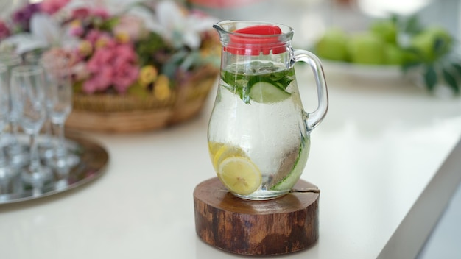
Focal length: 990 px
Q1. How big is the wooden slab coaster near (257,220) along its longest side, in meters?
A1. 0.163 m.

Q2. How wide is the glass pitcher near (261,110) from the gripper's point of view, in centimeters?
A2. 14.7 cm.

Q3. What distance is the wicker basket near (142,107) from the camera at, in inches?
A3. 72.6 in.

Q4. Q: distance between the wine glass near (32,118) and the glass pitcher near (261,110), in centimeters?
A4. 46.0 cm.

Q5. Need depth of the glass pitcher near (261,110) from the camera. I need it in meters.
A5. 1.288 m.

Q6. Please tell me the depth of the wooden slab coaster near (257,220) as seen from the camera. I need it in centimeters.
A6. 129.1 cm.

